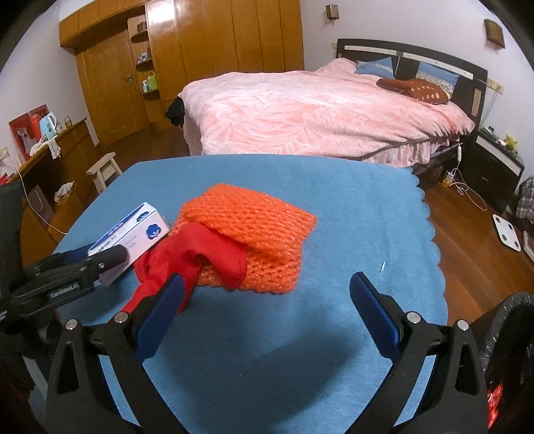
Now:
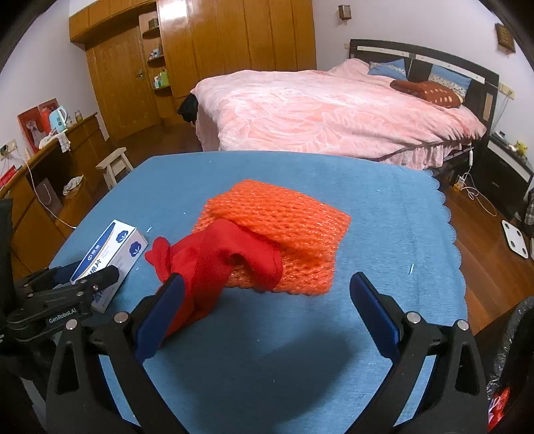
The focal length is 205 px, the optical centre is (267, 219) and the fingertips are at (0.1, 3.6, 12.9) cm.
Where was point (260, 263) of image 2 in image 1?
[224, 263]
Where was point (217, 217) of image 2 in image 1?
[190, 220]
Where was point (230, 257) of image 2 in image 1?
[195, 257]
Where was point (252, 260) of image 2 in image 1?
[216, 261]
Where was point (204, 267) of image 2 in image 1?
[175, 268]
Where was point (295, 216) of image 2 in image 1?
[258, 217]
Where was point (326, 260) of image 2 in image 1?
[289, 259]
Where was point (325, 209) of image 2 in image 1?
[289, 210]
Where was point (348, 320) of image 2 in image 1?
[320, 319]
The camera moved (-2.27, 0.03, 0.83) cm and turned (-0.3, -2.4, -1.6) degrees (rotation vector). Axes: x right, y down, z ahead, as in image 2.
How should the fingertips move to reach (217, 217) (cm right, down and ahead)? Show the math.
In image 1: (190, 220)
Lens distortion: too large to triangulate
Estimated depth ≈ 19.8 cm
Right of the camera ≈ -5.0 cm
Down from the camera ≈ -0.2 cm
From the fingertips = (right, down, depth) - fingertips = (-5.0, -0.2, 19.8) - (0.1, 3.6, 12.9) = (-5.1, -3.8, 6.9) cm
Would the fingertips close on that exact spot? no
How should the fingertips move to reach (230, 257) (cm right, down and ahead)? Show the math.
In image 1: (195, 257)
Lens distortion: too large to triangulate
Estimated depth ≈ 14.0 cm
Right of the camera = (x - centre x) · depth / focal length = (230 - 267) · 14.0 / 205 = -2.5 cm
Down from the camera = (y - centre y) · depth / focal length = (257 - 219) · 14.0 / 205 = 2.6 cm
From the fingertips = (right, down, depth) - fingertips = (-2.5, 2.6, 14.0) - (0.1, 3.6, 12.9) = (-2.6, -1.0, 1.1) cm
Would the fingertips close on that exact spot? maybe
